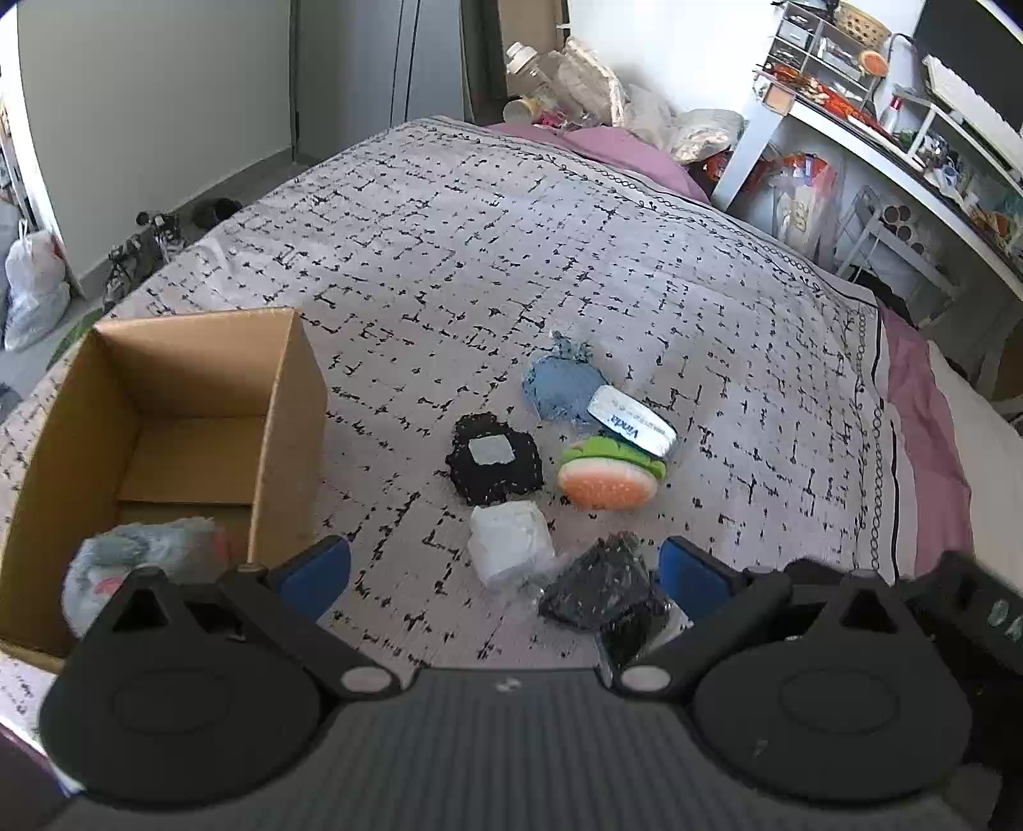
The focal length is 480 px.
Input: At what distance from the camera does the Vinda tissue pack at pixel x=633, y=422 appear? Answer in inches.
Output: 10.2 in.
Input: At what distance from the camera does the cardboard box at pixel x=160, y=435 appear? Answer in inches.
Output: 10.8 in.
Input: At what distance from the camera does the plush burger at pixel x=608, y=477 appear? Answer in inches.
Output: 10.3 in.
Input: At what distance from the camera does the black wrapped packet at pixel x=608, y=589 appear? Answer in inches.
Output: 8.9 in.
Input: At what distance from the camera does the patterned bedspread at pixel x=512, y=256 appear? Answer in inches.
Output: 17.6 in.
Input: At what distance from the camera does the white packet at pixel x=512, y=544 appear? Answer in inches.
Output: 9.4 in.
